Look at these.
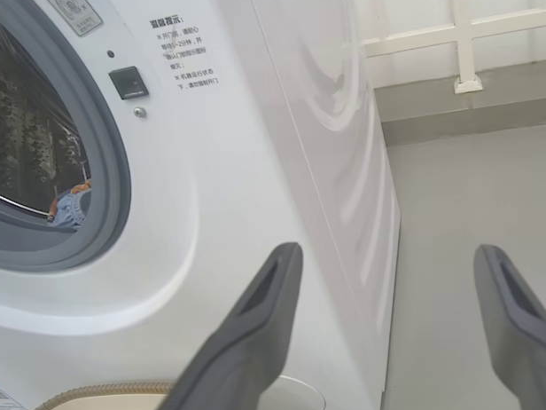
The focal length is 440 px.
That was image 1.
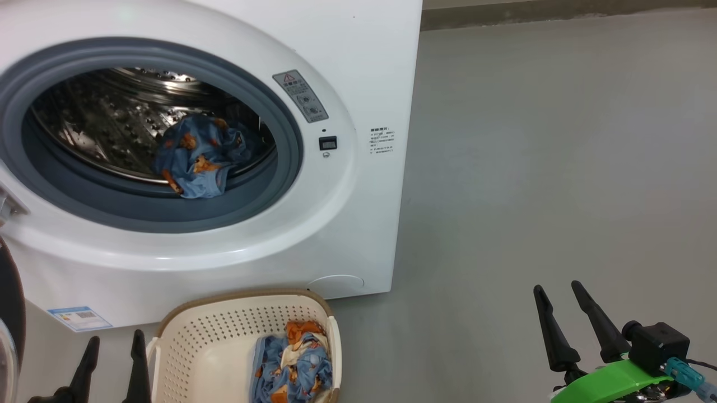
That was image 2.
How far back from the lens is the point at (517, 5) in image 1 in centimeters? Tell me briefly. 108.1 cm from the camera.
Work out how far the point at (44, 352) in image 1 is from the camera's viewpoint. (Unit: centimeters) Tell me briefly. About 59.3 cm.
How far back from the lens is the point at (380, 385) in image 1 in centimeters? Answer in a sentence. It's roughly 54.7 cm from the lens.
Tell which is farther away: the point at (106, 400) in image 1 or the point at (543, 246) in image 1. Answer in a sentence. It's the point at (543, 246) in image 1.
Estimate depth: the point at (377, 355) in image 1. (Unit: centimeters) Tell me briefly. About 55.2 cm from the camera.
